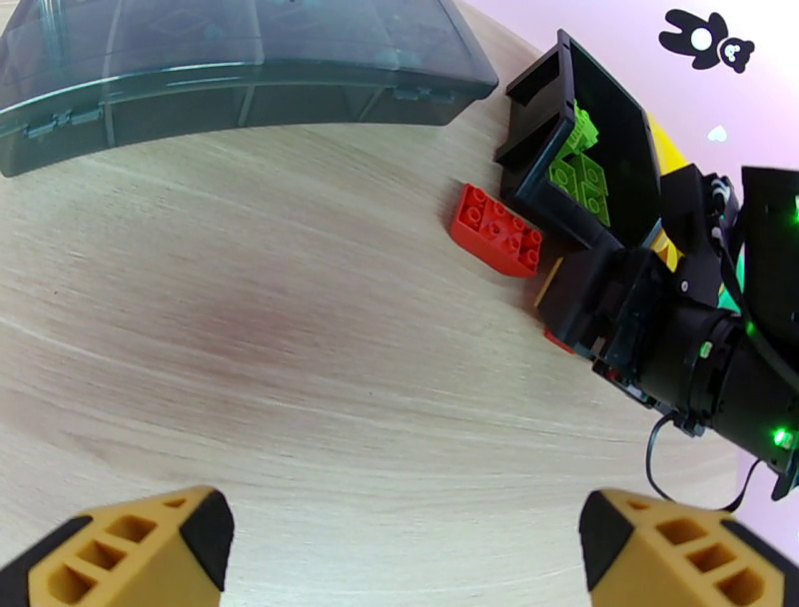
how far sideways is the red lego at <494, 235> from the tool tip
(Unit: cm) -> 5.3 right
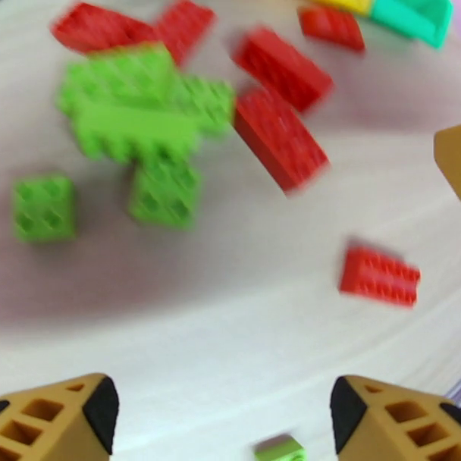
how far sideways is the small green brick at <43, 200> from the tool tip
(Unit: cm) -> 9.2 left
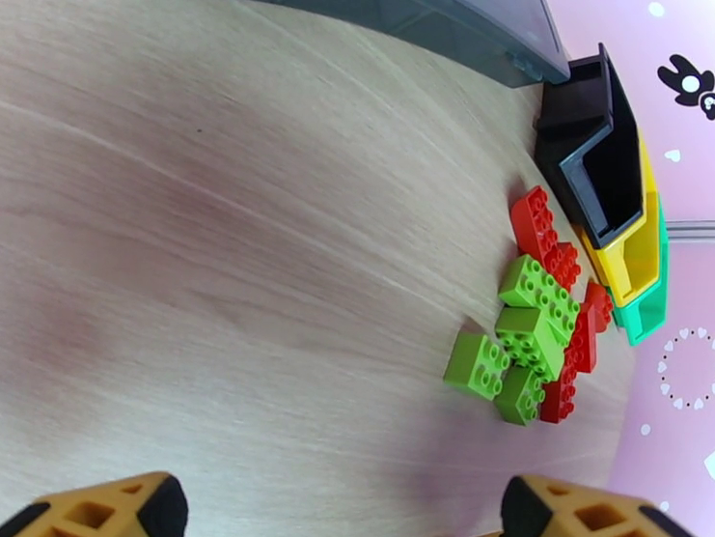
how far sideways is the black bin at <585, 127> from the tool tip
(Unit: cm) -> 19.9 right
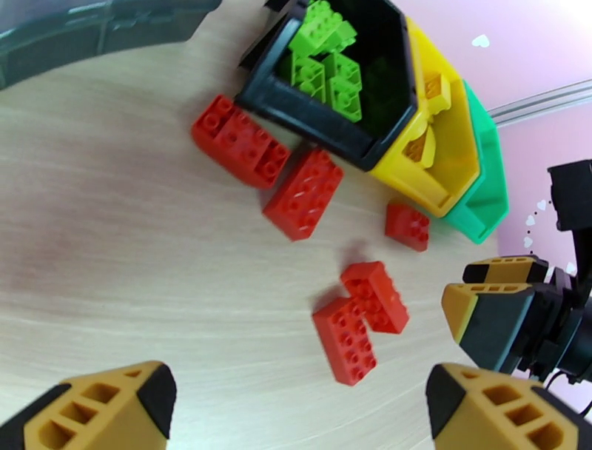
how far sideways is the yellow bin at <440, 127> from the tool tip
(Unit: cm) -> 16.4 right
